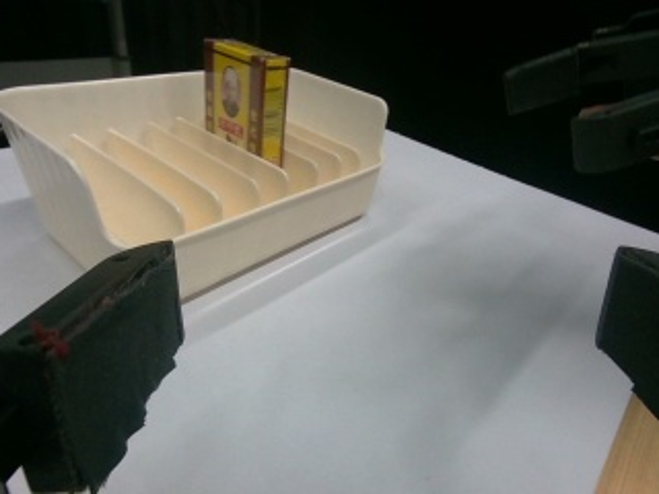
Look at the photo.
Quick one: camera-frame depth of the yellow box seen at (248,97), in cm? The yellow box seen at (248,97) has a depth from the camera of 28.9 centimetres.
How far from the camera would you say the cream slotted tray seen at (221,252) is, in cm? The cream slotted tray seen at (221,252) has a depth from the camera of 26.4 centimetres.
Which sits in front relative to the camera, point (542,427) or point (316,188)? Checking point (542,427) against point (316,188), the one with less depth is point (542,427).
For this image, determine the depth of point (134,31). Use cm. The distance between the lens and point (134,31) is 214.3 centimetres.
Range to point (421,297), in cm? The distance from the camera to point (421,297) is 29.9 centimetres.
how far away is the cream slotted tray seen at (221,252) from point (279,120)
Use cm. As the crow flies, point (279,120) to the cream slotted tray seen at (221,252) is 9.8 centimetres.
